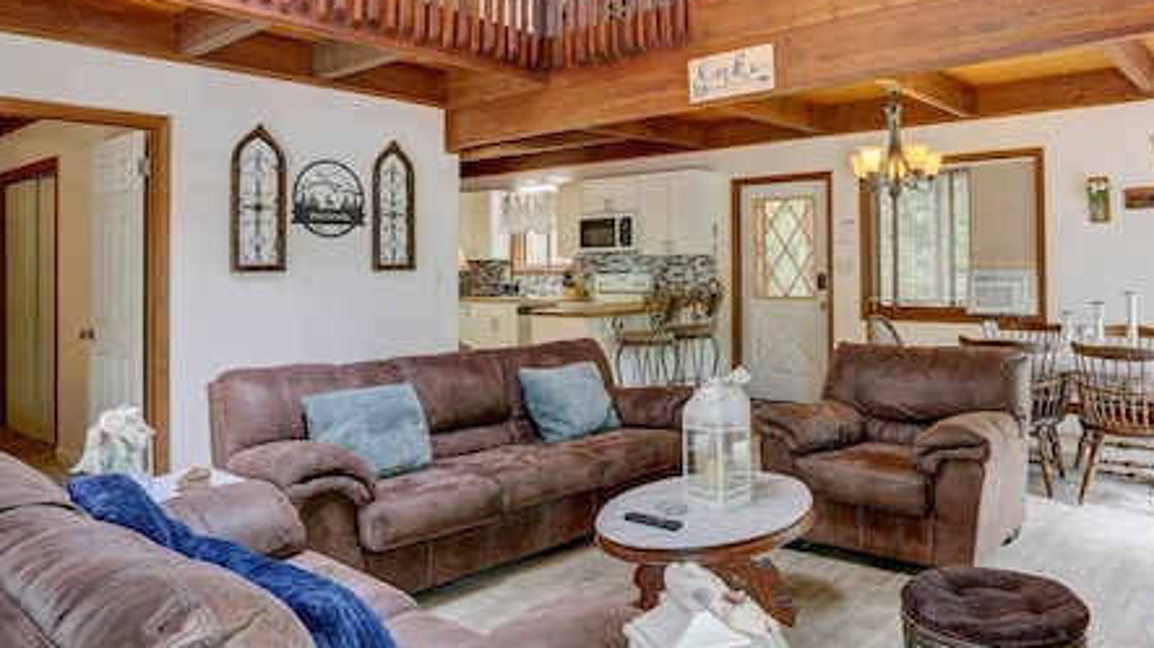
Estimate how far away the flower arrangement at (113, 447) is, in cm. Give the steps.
Edge pixels: (72, 467), (150, 467)
Real size ~ 22.3 cm
Size in the image = 150 - 72 = 78 px
Focal length ~ 820 px
Distance from the camera = focal length * real size / size in the image = 820 * 22.3 / 78 = 234.4 cm
